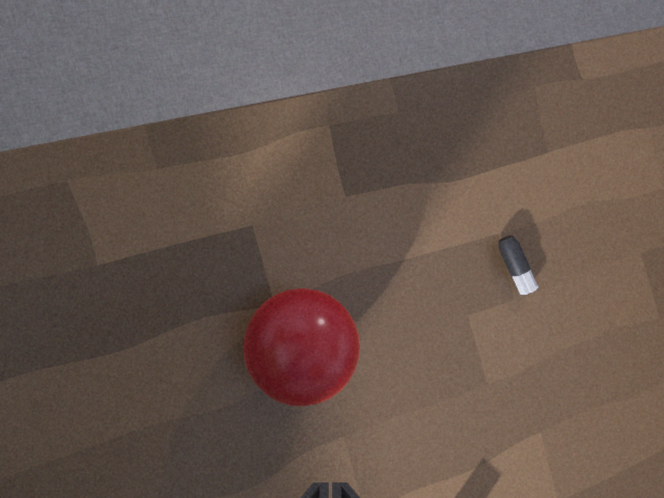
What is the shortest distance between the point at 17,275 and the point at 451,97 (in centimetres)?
30.4

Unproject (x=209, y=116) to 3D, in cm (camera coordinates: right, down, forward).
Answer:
(-7.7, -8.3, 34.2)

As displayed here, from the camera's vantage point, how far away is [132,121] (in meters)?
1.067

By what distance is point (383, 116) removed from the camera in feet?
1.238

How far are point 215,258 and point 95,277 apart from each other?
69mm

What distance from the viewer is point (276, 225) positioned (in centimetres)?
35.0

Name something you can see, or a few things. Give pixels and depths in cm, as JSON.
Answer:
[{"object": "ball", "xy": [301, 347], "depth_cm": 28.3}, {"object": "plug", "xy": [517, 265], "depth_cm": 38.5}]

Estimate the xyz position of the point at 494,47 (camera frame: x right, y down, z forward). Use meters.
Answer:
(0.392, -0.488, 1.326)

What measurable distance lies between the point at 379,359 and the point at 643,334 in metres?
0.224

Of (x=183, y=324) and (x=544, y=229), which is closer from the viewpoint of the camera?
(x=183, y=324)

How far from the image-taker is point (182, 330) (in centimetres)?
32.9

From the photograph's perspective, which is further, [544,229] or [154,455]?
[544,229]

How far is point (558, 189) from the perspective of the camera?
41.7 cm

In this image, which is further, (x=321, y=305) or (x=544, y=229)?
(x=544, y=229)

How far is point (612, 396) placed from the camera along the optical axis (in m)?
0.418

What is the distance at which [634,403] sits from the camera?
424 mm

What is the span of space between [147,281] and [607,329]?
13.31 inches

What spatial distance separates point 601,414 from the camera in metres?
0.414
